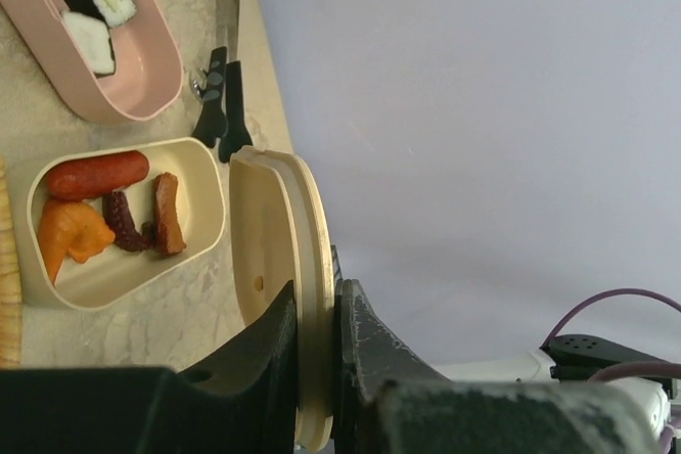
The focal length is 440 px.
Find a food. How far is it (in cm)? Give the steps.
Pixel: (83, 178)
Opposite edges: (94, 157), (102, 196)
Span in pixels = √((102 − 94)² + (196 − 157)²) = 40 px
Physical span ≈ 2.8 cm
Depth = focal length × physical span ÷ span in pixels = 440 × 2.8 ÷ 40 = 30.8 cm
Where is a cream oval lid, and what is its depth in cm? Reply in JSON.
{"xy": [269, 172], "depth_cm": 14.4}
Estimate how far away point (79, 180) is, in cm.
28.2
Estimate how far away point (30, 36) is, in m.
0.28
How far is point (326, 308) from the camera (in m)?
0.12
